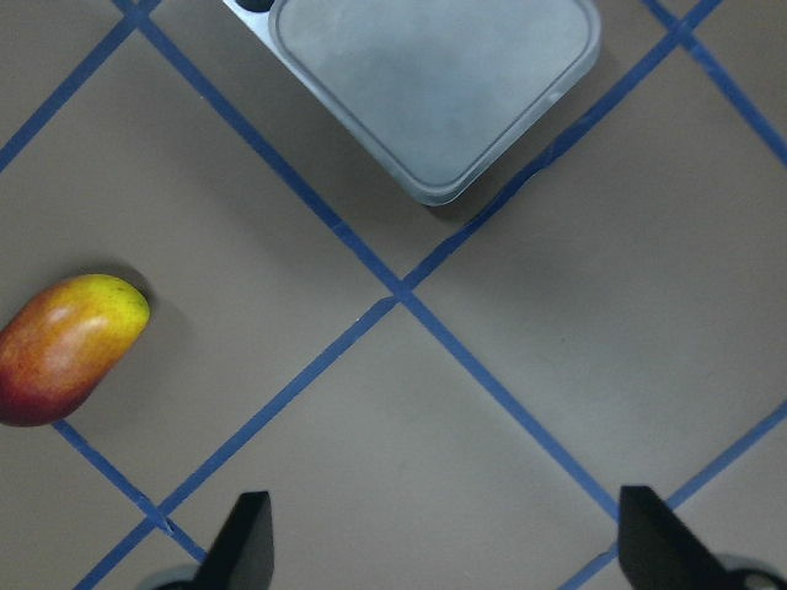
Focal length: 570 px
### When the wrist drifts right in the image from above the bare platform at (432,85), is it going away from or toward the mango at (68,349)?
Away from

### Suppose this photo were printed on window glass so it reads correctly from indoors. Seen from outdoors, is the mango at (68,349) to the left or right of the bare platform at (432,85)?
Right

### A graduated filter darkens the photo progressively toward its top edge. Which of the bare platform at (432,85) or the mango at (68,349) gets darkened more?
The bare platform

